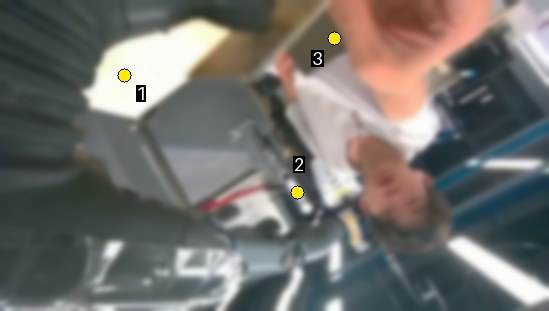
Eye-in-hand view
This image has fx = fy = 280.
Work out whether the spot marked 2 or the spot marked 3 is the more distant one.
The spot marked 2
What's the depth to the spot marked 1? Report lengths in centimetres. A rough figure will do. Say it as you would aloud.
Forty-nine centimetres
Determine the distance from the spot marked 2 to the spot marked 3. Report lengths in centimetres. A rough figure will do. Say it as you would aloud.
One hundred ninety-eight centimetres
